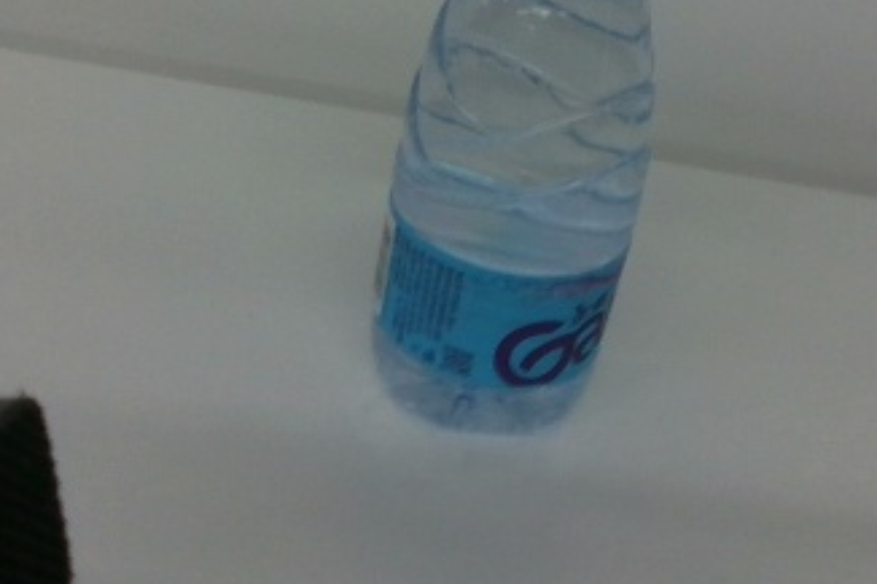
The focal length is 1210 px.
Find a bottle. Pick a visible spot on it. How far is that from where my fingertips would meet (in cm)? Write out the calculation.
Where the fingertips would meet: at (545, 504), depth ≈ 11.9 cm
Bottle: at (523, 157), depth ≈ 28.6 cm
Ahead = object depth - fingertip depth = 28.6 - 11.9 = 16.7 cm
Right of the fingertips ≈ 0.5 cm
Down from the fingertips ≈ -3.6 cm
Straight-line distance = √(ahead² + right² + down²) = √(16.7² + 0.5² + (-3.6)²) = 17.1 cm
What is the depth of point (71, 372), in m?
0.341
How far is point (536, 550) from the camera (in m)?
0.316
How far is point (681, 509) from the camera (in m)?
0.338
